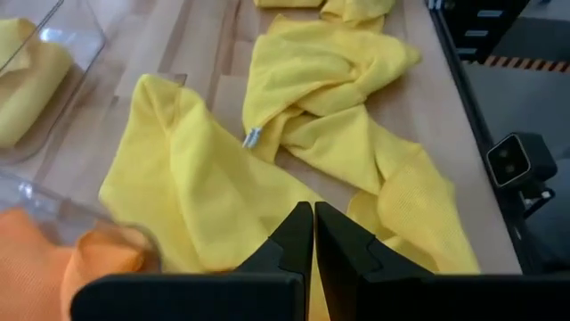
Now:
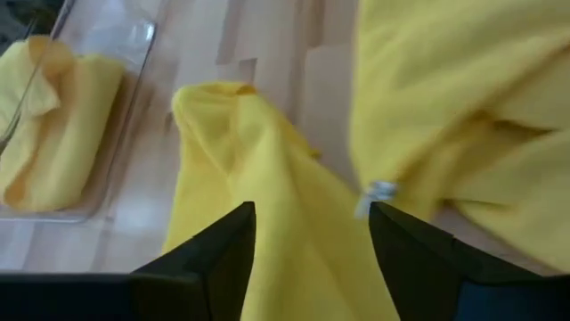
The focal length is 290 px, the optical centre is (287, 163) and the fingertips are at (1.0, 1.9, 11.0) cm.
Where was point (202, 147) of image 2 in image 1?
[155, 108]
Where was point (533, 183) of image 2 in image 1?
[315, 137]
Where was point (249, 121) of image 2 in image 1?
[187, 99]
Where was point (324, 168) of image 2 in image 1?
[225, 130]
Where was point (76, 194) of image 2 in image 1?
[15, 140]
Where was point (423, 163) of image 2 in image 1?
[274, 121]
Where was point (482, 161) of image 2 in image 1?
[296, 126]
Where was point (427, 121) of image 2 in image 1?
[276, 103]
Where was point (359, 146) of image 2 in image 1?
[248, 111]
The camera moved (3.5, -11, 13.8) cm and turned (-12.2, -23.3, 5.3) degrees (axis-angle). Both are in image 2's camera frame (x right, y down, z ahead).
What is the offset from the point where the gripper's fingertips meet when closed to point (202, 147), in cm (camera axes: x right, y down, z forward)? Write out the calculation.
In image 1: (155, 108)
Lens distortion: small
With the camera's turn undone = (155, 108) rotated by (12.2, 23.3, -5.3) degrees = (271, 55)
Shift in y = 55 - 147 = -92 px
Pixels from centre = 55 - 163 = -108 px
Depth = (focal length * move down - pixels from centre * move ahead) / shift = (290 * (-11) - (-108) * 13.8) / (-92) = (-3190 - (-1490.4)) / (-92) = -1699.6 / (-92) = 18.5 cm
Right of the camera = (x - centre x) * depth / focal length = (202 - 287) * 18.5 / 290 = -5.4 cm
Down from the camera = (y - centre y) * depth / focal length = (147 - 163) * 18.5 / 290 = -1.0 cm
Offset = (right, down, depth) - fingertips = (-5.4, -1.0, 18.5) - (1.0, 1.9, 11.0) = (-6.4, -2.9, 7.5) cm
Between the fingers? no
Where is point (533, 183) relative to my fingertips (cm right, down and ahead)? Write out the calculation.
In image 1: (315, 137)
Lens distortion: small
With the camera's turn undone = (315, 137) rotated by (12.2, 23.3, -5.3) degrees = (445, 54)
Shift in y = 54 - 183 = -129 px
Pixels from centre = 54 - 163 = -109 px
Depth = (focal length * move down - pixels from centre * move ahead) / shift = (290 * (-11) - (-109) * 13.8) / (-129) = (-3190 - (-1504.2)) / (-129) = -1685.8 / (-129) = 13.1 cm
Right of the camera ~ 11.3 cm
Down from the camera ~ 0.9 cm
Offset = (right, down, depth) - fingertips = (11.3, 0.9, 13.1) - (1.0, 1.9, 11.0) = (10.3, -1.0, 2.1) cm
Between the fingers? no
